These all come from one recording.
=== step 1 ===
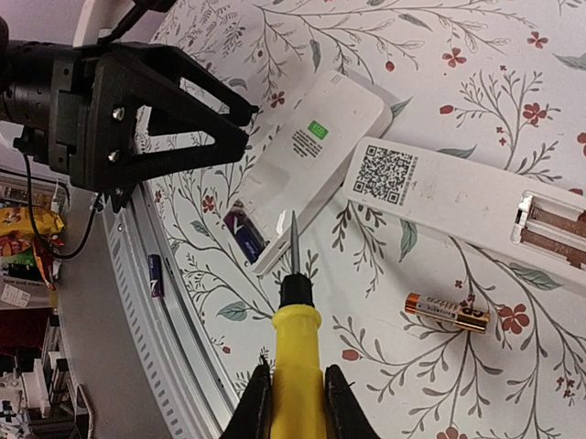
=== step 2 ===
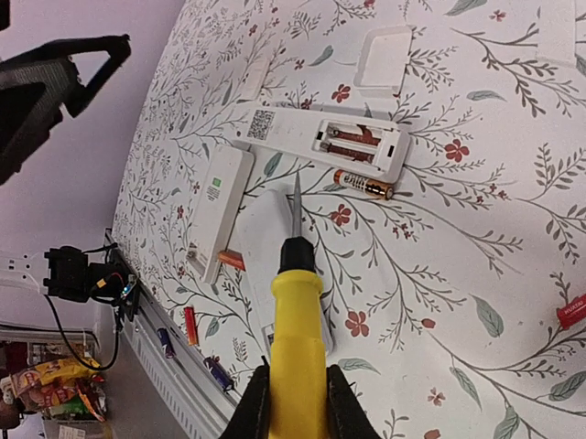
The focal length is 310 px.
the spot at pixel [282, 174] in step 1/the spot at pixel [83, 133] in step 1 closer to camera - The spot at pixel [83, 133] in step 1.
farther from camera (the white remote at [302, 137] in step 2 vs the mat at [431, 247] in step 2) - The white remote.
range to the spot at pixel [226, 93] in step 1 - 19.7 centimetres.
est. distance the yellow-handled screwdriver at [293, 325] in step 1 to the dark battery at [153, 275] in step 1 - 22.4 centimetres.
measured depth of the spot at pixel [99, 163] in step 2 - 61.9 centimetres.
